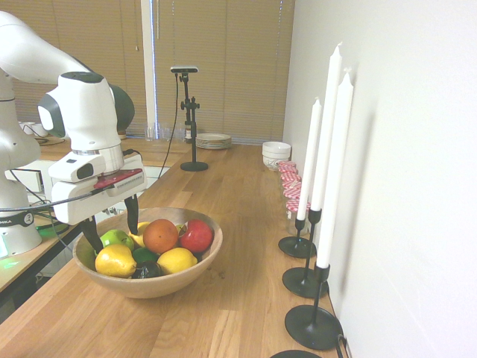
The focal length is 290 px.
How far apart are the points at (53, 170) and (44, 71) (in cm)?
30.5
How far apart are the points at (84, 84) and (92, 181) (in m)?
0.171
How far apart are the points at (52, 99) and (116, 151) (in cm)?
14.3
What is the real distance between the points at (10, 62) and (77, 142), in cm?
30.1
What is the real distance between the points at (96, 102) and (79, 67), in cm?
24.5
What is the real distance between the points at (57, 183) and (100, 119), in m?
0.134
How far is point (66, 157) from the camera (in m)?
0.535
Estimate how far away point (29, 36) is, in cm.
65.0
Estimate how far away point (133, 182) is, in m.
0.636
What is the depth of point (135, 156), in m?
0.649
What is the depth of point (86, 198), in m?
0.540
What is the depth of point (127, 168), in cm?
61.5
